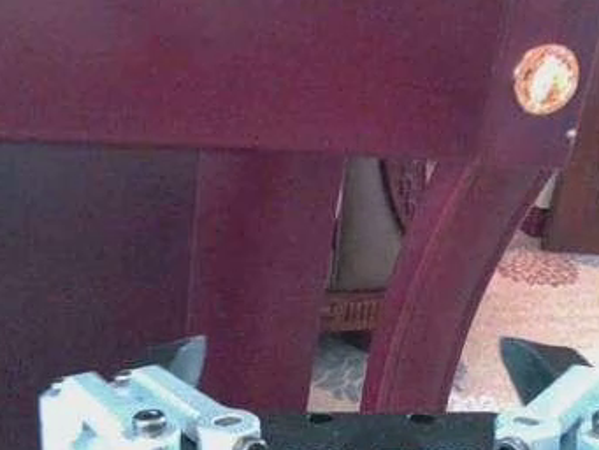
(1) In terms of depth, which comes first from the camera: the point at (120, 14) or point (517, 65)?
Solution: The point at (120, 14).
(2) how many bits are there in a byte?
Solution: eight
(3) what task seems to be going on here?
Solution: not clear, nothing is being held
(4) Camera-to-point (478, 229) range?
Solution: About 47.8 centimetres.
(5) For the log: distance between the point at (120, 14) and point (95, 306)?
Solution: About 44.5 centimetres.
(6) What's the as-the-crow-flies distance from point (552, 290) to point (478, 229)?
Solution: About 145.1 centimetres.
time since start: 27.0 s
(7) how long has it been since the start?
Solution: 27.0 s
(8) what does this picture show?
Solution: a close view of dark reddish wooden furniture with a curved leg and a round gold-coloured ornament, with a patterned carpet behind it and gripper parts along the bottom edge.
